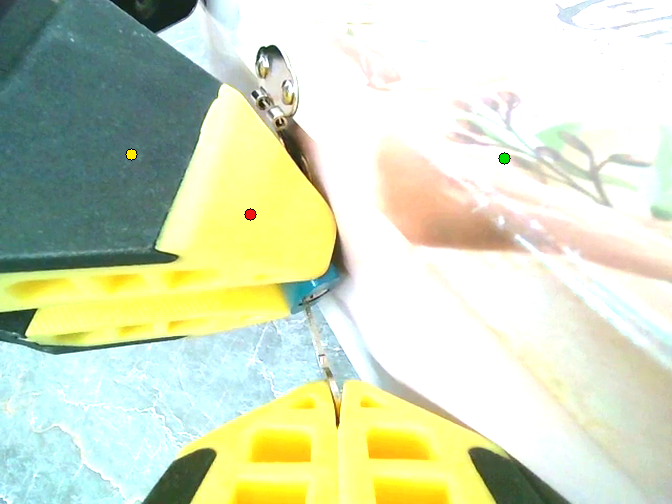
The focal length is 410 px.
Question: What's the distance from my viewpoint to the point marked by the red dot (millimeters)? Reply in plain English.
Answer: That's 74 mm.

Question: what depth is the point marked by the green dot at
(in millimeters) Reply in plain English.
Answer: Depth: 53 mm.

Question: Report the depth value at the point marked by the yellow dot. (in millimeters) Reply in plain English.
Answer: It's about 64 mm away.

